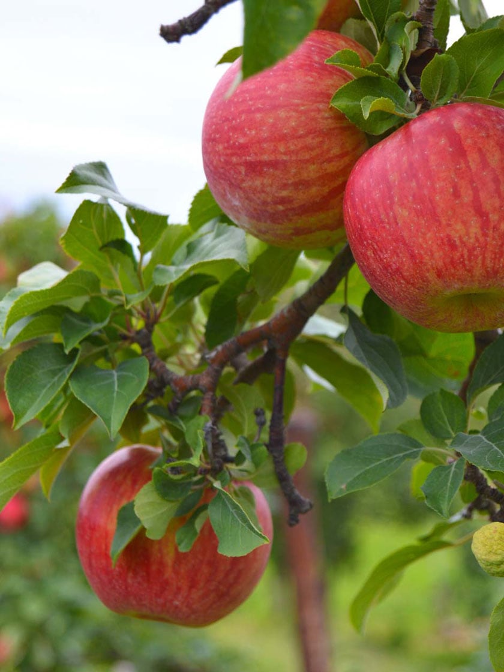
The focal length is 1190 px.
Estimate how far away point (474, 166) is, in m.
0.385
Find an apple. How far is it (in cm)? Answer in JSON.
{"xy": [285, 145], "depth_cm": 42.0}
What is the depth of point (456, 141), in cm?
38.8
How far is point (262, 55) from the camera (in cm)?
31.0
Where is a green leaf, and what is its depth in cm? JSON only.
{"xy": [95, 183], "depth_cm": 46.9}
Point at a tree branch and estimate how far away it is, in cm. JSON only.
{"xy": [248, 374], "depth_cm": 52.7}
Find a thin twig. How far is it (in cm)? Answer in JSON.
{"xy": [279, 446], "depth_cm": 48.6}
